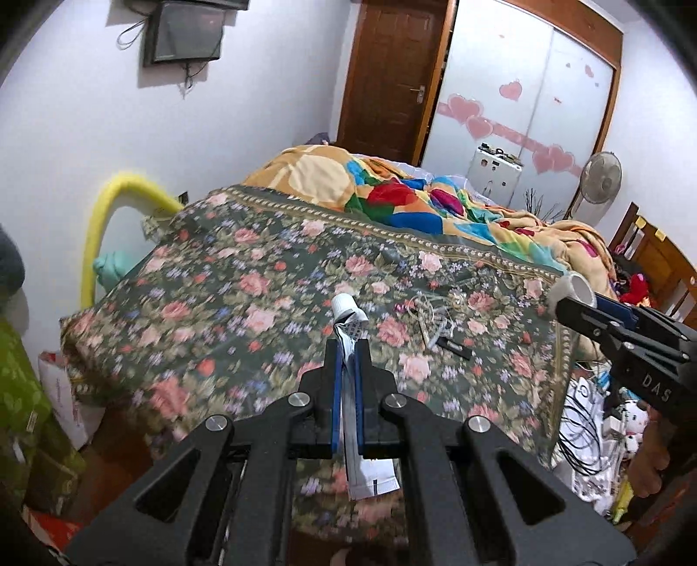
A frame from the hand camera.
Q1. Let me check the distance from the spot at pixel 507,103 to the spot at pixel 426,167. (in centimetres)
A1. roughly 89 cm

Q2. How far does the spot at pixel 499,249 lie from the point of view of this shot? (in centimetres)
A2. roughly 56 cm

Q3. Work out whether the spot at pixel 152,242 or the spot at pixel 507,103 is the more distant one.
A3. the spot at pixel 507,103

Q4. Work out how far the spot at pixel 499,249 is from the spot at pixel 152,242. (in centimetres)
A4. roughly 132 cm

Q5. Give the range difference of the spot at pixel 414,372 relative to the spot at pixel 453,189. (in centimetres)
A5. roughly -56 cm

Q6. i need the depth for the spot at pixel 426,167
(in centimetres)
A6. roughly 194 cm

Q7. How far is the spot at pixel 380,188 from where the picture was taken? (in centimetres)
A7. roughly 78 cm

